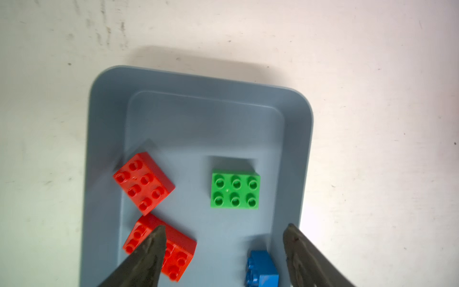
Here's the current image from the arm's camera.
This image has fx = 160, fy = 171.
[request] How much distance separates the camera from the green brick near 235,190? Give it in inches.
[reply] Roughly 6 in
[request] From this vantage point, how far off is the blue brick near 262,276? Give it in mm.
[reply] Roughly 154 mm
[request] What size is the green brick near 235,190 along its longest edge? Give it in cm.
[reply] Roughly 5 cm
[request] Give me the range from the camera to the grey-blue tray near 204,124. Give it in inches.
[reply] Roughly 7 in
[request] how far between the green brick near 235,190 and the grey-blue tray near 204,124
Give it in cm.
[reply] Roughly 7 cm
